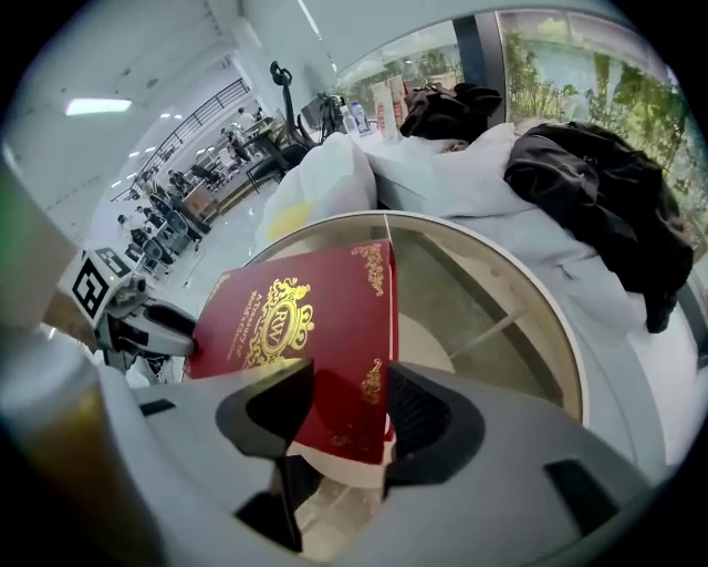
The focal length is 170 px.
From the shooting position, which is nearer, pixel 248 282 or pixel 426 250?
pixel 248 282

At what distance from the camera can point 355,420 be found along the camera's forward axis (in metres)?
0.097

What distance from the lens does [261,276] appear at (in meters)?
0.170

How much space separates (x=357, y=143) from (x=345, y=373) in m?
1.025

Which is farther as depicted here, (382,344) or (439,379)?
(382,344)

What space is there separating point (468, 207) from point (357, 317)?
10.45 inches

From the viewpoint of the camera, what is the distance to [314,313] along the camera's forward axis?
0.131 m

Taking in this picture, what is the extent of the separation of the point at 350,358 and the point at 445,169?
353 mm

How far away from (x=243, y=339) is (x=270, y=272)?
0.239ft

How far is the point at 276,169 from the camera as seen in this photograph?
1.141m

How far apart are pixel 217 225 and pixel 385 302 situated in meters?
3.596

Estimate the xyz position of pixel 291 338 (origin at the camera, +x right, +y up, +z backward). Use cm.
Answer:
(-5.1, -4.7, -12.8)

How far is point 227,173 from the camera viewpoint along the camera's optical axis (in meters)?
3.667

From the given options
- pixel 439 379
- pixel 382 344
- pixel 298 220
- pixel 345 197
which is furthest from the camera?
pixel 298 220

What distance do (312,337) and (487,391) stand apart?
4.54 inches

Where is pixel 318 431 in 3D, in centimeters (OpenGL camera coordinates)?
(-2.6, -11.1, -9.6)

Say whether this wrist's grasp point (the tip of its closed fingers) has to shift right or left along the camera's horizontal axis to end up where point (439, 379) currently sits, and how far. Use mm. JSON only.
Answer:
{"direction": "right", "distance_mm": 51}

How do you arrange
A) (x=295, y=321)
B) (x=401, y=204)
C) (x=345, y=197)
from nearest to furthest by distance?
(x=295, y=321) < (x=345, y=197) < (x=401, y=204)

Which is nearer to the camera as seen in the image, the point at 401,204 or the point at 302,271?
the point at 302,271

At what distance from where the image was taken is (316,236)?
30.5 cm

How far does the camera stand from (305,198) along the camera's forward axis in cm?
95.7

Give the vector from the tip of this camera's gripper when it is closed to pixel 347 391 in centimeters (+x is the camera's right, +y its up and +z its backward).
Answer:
(0.3, -2.5, 0.2)

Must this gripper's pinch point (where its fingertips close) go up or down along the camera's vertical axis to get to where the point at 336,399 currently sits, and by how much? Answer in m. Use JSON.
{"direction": "down", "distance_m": 0.032}

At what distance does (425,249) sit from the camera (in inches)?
8.88

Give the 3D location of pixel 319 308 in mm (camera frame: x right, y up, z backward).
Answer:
(-28, -22, -133)

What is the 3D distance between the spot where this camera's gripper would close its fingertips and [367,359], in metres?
0.017

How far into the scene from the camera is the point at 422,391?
0.066 metres
